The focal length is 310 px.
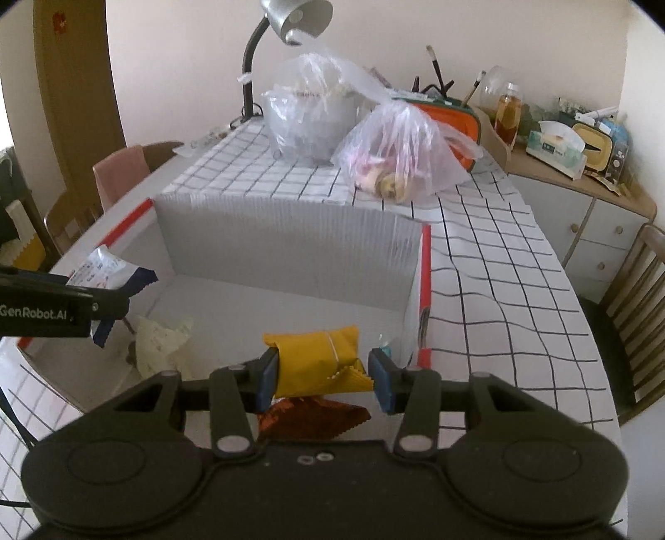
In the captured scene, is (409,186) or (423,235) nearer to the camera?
(423,235)

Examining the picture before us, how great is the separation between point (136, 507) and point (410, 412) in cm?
6.2

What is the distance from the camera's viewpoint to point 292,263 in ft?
0.940

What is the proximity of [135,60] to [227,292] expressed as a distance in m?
1.028

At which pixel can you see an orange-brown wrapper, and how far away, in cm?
(312, 420), 17.1 cm

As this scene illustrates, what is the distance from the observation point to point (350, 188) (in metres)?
0.476

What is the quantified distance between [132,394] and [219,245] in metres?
0.238

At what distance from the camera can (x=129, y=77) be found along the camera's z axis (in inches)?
29.27

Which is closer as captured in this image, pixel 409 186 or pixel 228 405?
pixel 228 405

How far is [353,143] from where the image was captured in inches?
17.98

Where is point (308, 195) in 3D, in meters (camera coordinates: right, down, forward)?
(-0.029, -0.136, 0.469)

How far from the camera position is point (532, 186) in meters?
0.553

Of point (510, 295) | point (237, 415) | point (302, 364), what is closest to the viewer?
point (237, 415)

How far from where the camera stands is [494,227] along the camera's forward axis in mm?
413

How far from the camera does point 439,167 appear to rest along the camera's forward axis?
1.308ft

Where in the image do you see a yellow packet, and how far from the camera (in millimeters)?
(318, 362), 129 millimeters

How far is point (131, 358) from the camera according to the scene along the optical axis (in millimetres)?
242

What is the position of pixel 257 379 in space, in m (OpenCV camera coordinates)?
(-0.023, 0.032, 0.097)

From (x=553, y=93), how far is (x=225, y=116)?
103.5cm
